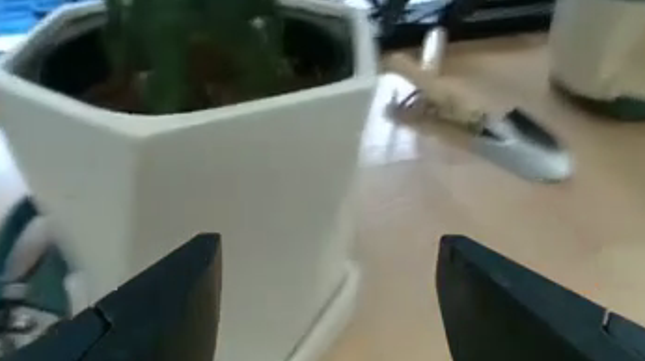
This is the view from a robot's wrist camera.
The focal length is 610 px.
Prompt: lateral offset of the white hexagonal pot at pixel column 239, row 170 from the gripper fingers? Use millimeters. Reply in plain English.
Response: Taken left-right from the claw, the white hexagonal pot is located 20 mm left.

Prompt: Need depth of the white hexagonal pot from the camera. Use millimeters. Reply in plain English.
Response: From the lens, the white hexagonal pot is about 180 mm away.

